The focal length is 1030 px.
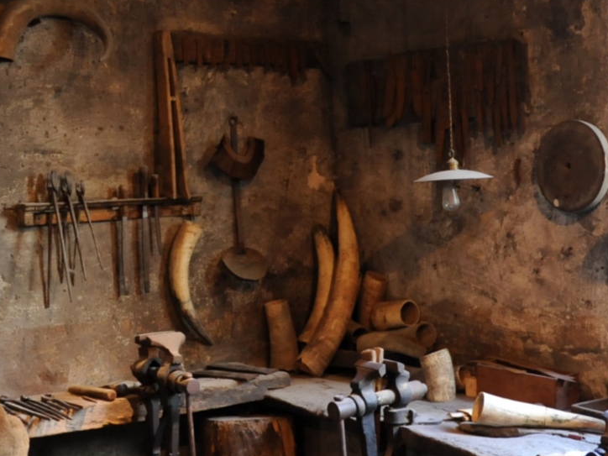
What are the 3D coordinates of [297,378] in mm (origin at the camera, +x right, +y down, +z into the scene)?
(-43, 807, 5640)

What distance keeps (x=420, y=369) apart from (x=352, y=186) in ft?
4.07

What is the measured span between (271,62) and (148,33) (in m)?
0.79

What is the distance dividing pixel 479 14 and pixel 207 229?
1.83 m

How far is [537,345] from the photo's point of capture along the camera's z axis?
5171 mm

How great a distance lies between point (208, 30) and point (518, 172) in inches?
72.3

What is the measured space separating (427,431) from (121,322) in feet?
5.69

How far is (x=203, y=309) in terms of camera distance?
5.65m

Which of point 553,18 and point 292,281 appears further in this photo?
point 292,281

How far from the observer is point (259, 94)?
19.3 feet

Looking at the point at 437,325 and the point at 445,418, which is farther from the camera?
the point at 437,325

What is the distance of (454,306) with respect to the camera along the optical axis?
18.2ft

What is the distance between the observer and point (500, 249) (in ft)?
17.4

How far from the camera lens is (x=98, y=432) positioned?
5131mm

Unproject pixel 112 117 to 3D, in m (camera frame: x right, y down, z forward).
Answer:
(-1.01, -0.58, 5.31)

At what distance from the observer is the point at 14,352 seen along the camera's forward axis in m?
4.99

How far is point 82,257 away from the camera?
205 inches

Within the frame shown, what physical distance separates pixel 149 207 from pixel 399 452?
1799 mm

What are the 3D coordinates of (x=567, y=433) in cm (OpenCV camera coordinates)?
(109, 85, 449)

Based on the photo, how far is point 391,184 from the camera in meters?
5.85

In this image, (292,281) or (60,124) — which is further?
(292,281)
